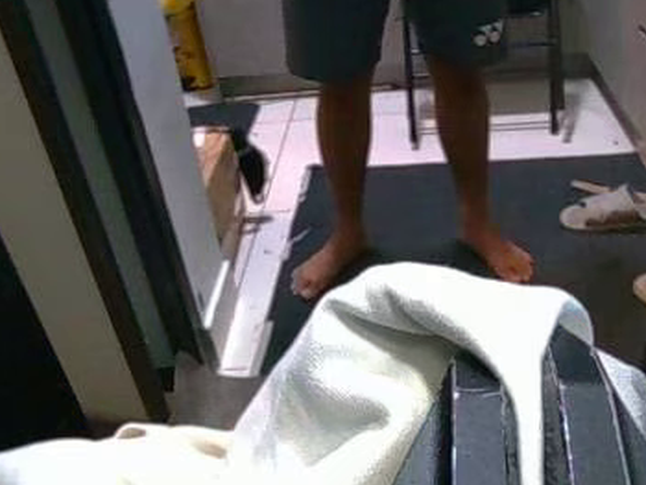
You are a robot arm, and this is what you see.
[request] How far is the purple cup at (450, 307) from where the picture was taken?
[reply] I don't see a purple cup.
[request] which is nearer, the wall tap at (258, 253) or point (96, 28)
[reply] There isn't a wall tap in this view.
